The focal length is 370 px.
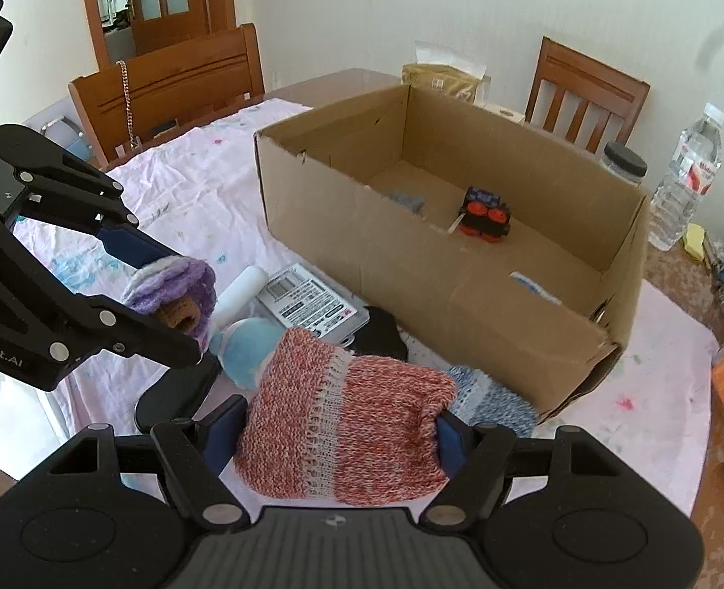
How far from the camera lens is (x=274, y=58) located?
175.1cm

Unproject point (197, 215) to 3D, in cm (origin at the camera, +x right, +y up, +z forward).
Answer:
(-17.1, 8.5, 36.6)

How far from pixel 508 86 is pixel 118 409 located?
1445 mm

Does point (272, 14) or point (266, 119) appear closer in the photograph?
point (266, 119)

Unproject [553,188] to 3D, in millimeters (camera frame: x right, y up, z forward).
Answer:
(195, 109, 339)

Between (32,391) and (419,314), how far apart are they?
32.5 cm

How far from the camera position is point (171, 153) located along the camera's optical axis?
458 mm

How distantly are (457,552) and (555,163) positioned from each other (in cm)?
37.1

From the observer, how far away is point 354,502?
0.109 meters

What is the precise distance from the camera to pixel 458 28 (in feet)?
3.669

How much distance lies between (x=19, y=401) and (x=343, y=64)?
177.6 cm

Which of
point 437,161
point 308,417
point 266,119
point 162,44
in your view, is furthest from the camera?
point 162,44

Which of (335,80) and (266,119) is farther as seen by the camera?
(335,80)

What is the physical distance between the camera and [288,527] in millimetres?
48

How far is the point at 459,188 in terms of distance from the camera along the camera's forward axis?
0.422 m

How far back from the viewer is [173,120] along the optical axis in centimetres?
61.5

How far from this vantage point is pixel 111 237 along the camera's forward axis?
0.149 metres

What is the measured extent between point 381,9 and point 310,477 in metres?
1.682

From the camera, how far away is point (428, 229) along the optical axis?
0.665 ft

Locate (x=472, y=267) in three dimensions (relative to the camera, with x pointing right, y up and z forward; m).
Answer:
(0.059, 0.015, 0.195)

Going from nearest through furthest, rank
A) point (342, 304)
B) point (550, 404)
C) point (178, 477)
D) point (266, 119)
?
point (178, 477) < point (550, 404) < point (342, 304) < point (266, 119)

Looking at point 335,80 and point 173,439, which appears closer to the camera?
point 173,439

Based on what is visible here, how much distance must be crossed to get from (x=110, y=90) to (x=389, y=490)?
719 millimetres
